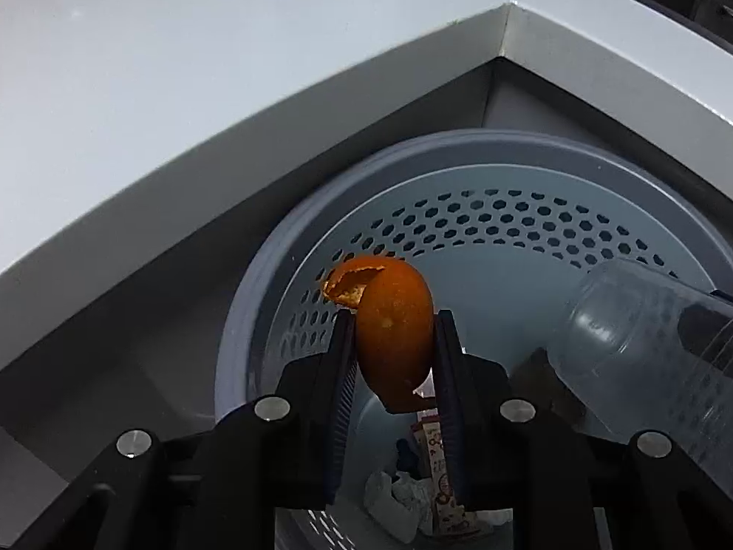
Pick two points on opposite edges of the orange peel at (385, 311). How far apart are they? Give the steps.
Actual size: about 3.8 cm
Edge pixels: (358, 256), (422, 383)
Apparent size = sqrt((422 - 358)^2 + (383 - 256)^2) = 142 px
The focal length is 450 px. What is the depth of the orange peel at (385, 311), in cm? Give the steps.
Depth = focal length * actual size / apparent size = 450 * 3.8 / 142 = 12.0 cm
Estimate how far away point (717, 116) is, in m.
0.171
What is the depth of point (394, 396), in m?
0.116
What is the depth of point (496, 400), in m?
0.084
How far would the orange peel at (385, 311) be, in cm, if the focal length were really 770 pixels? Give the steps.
Depth = focal length * actual size / apparent size = 770 * 3.8 / 142 = 20.6 cm
